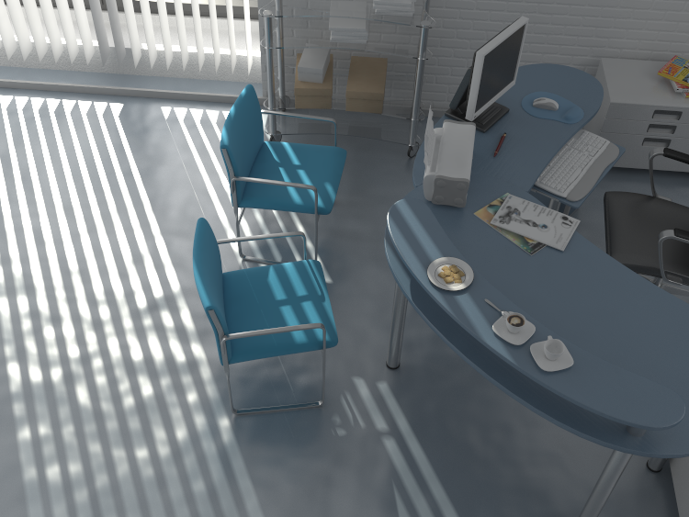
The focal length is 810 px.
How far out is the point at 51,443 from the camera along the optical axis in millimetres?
3333

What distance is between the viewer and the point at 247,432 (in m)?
3.40

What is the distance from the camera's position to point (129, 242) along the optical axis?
4.17 m

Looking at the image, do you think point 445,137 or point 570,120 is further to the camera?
point 570,120

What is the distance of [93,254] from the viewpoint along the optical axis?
410 centimetres

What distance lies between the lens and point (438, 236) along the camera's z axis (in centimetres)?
297

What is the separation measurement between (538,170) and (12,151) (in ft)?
9.80

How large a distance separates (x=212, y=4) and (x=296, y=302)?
7.24 ft

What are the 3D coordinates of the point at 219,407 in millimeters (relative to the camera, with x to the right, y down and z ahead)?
(-542, 644, 3486)

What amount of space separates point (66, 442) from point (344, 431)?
1.17m

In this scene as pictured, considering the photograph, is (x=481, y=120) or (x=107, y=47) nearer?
(x=481, y=120)

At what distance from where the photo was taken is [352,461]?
3323 millimetres

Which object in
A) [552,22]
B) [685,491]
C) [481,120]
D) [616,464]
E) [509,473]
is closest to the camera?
[616,464]

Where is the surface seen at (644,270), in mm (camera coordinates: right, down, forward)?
(1288, 53, 3544)

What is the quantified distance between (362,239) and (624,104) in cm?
153

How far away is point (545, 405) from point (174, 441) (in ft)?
5.15

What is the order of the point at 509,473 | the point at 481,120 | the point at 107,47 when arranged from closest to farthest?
the point at 509,473, the point at 481,120, the point at 107,47

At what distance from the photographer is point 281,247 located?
418 cm

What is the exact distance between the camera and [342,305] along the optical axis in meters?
3.92

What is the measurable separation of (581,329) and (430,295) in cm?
55

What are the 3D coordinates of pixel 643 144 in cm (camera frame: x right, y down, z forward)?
(162, -62, 451)

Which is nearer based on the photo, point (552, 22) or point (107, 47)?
point (552, 22)

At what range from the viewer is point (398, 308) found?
132 inches
